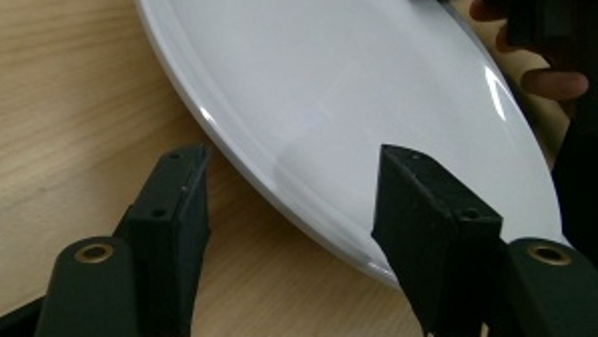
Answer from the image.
Which is the more distant of pixel (61, 233) and pixel (302, 133)? -> pixel (302, 133)
Which is the more distant of pixel (159, 89) and pixel (167, 41)? -> pixel (159, 89)
Which is the more distant of pixel (111, 35) and pixel (159, 29)? -> pixel (111, 35)
Is pixel (522, 15) nearer than 22 inches to the camera or not? -> yep
